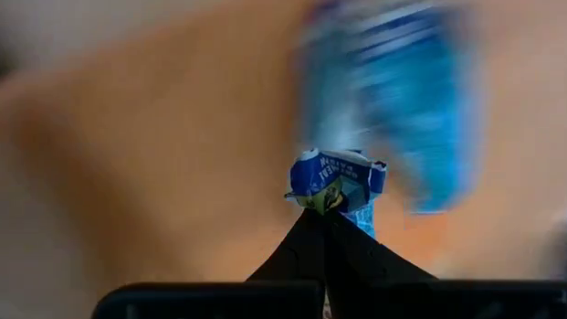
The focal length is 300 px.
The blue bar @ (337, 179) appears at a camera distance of 10.1 centimetres.
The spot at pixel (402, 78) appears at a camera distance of 14.9 centimetres.
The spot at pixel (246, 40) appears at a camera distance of 13.2 centimetres.
